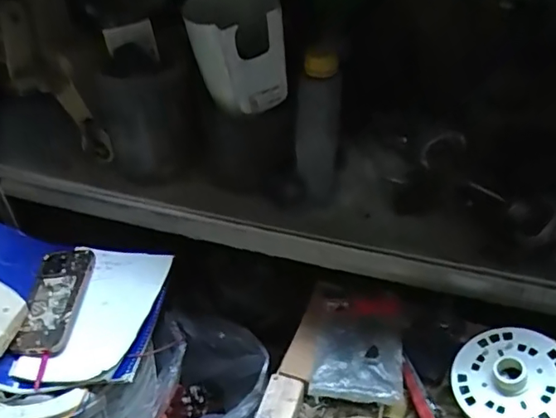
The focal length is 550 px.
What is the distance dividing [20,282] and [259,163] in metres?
0.37

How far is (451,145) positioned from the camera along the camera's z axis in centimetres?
73.0

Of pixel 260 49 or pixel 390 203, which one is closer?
pixel 260 49

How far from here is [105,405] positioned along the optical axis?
64.7cm

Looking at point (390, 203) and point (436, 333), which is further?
point (390, 203)

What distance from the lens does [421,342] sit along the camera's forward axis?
631 millimetres

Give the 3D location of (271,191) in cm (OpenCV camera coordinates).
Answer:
(-1.0, -2.5, 78.7)

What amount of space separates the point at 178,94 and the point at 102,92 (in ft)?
0.33

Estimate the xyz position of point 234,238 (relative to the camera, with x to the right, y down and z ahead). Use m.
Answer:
(-0.062, 0.042, 0.781)

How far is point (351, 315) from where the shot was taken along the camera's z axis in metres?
0.69

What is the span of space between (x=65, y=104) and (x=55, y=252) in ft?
0.73

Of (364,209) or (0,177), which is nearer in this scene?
(364,209)

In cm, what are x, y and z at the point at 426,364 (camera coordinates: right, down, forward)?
(17.0, 17.9, 63.5)

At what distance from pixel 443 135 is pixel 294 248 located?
9.53 inches

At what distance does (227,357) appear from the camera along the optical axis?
772 mm

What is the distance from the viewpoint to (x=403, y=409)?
0.62m

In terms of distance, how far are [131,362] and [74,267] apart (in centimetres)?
18.6

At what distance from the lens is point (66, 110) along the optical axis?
81.7 cm

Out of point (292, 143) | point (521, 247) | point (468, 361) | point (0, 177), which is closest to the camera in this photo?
point (468, 361)

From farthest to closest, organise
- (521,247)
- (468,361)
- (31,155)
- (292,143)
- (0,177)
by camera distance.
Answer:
(31,155), (0,177), (292,143), (521,247), (468,361)

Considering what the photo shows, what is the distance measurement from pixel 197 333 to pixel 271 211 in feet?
0.68

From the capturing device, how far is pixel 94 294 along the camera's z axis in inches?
28.34

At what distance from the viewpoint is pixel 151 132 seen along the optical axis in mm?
737
